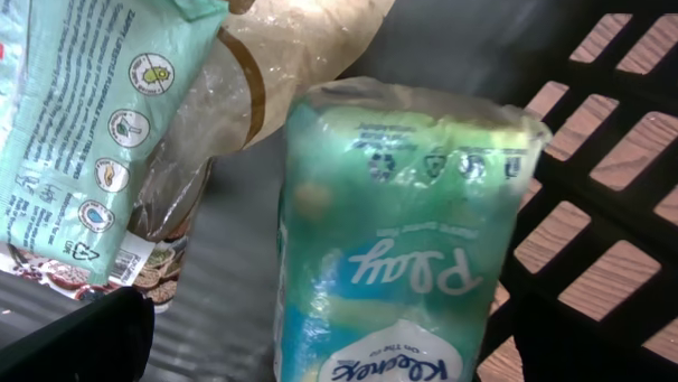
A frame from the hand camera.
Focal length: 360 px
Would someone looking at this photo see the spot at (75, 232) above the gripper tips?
yes
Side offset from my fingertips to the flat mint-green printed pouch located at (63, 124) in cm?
left: 9.6 cm
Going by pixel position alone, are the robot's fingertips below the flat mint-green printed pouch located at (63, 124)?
yes
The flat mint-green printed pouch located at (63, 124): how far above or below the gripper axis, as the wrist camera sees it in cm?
up: 3.1 cm
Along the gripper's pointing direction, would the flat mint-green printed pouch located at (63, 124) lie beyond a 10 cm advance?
no
